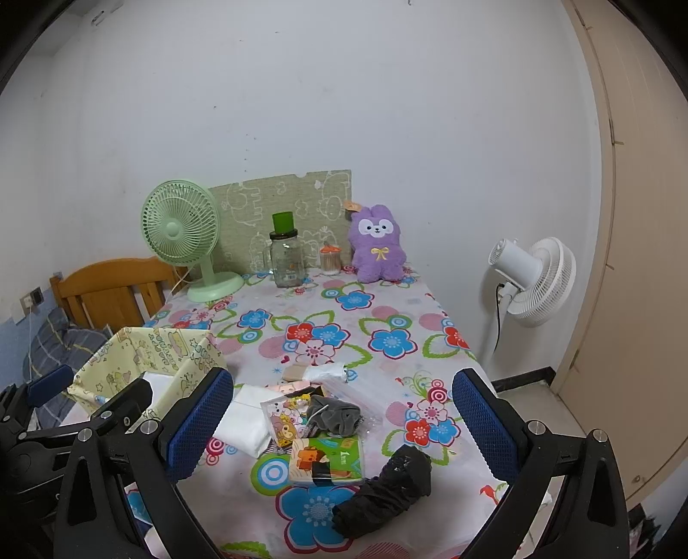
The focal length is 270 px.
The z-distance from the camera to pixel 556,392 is 99.1 cm.
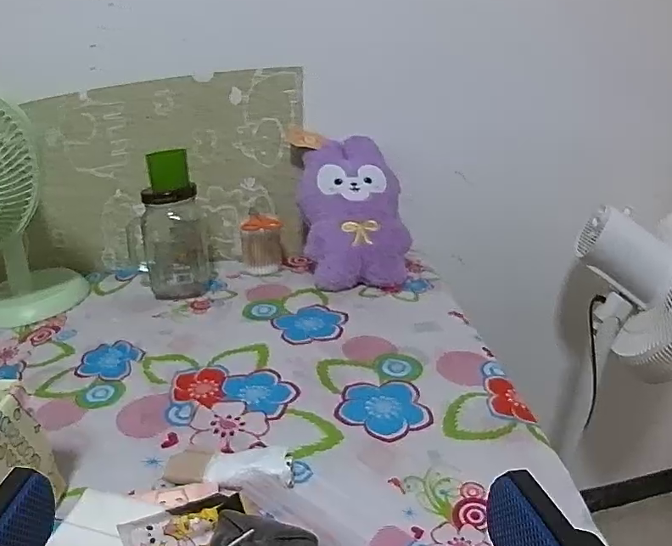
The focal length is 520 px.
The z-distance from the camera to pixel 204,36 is 67.6 cm.
